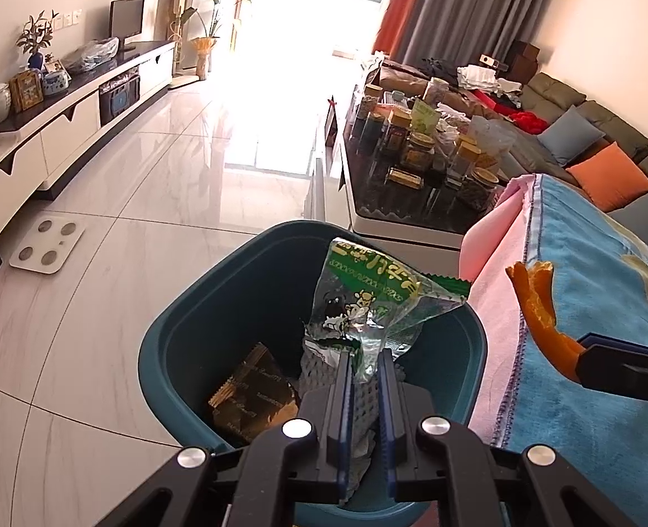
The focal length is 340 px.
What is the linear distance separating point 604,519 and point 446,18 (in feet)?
12.524

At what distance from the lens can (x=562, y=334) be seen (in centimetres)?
12.1

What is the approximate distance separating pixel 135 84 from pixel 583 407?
2.371m

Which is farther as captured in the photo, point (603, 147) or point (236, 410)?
point (603, 147)

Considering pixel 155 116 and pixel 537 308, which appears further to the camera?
pixel 155 116

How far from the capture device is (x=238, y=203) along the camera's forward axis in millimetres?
1473

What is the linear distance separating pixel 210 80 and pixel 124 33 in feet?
3.591

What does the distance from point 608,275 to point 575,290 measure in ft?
0.291

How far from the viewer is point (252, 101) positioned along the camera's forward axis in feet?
7.944

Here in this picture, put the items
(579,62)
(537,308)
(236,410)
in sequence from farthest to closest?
(579,62), (236,410), (537,308)

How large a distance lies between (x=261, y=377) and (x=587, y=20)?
368.1cm

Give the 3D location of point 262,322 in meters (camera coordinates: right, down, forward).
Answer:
(-0.053, 0.050, 0.286)

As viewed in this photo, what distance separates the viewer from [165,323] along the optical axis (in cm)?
19.1

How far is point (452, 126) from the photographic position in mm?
1062

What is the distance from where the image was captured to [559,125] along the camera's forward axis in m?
1.808

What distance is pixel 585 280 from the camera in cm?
23.3

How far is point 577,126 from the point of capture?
1.685 m

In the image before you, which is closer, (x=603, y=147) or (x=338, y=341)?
(x=338, y=341)

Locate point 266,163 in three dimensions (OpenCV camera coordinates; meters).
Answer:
(-0.313, -0.530, 1.773)

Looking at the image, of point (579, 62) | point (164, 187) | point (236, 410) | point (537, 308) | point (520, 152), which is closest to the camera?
point (537, 308)

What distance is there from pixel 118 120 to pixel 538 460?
7.294 ft

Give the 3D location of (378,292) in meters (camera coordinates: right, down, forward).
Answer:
(0.022, 0.012, 0.136)

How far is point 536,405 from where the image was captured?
14.0 centimetres
